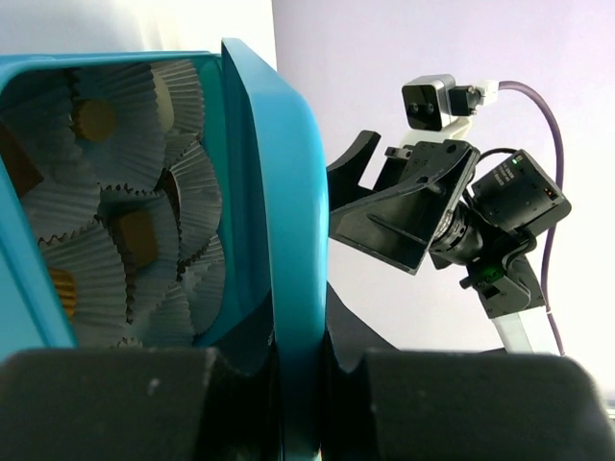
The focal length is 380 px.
distance camera to point 173,234: 22.9 centimetres
distance camera to point 139,104: 19.2 centimetres
distance camera to the white paper cups at 86,192: 15.3 centimetres
distance camera to point 60,218: 14.3 centimetres
distance camera to point 130,179: 19.8 centimetres
distance camera to point 328,333: 8.6 centimetres
front-most of point 403,67, point 39,254: Point 39,254
